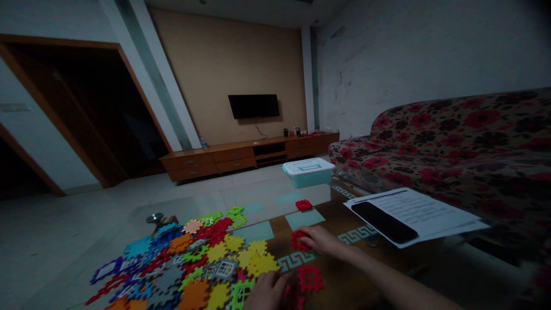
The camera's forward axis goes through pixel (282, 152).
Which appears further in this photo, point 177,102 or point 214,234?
point 177,102

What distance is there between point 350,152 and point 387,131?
0.64 meters

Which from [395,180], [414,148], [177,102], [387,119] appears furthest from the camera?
[177,102]

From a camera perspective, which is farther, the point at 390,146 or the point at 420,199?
the point at 390,146

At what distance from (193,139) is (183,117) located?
0.42m

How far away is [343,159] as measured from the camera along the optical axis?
127.1 centimetres

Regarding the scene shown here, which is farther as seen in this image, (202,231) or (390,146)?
(390,146)

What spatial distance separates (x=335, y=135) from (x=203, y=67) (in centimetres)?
225.0

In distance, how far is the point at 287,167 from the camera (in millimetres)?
722

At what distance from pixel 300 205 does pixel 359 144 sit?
3.642 ft

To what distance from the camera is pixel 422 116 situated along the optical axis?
3.957 ft

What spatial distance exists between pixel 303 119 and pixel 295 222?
2475 millimetres

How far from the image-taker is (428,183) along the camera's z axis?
79.3 cm

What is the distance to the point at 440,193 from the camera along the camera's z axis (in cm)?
76.7

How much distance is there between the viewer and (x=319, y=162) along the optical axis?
2.481 ft

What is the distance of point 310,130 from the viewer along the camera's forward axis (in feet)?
8.84

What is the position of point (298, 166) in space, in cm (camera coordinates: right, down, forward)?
(8.5, 9.8, 72.8)

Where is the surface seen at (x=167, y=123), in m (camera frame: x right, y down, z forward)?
(-1.491, -0.496, 1.767)

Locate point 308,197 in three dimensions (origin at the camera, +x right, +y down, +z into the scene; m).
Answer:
(0.193, 0.436, 0.997)

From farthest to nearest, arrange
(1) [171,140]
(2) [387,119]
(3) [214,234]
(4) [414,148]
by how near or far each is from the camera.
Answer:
(1) [171,140] → (2) [387,119] → (4) [414,148] → (3) [214,234]

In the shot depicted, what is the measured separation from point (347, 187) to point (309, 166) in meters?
0.29

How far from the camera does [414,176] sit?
32.96 inches

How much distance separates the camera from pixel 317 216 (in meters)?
0.50
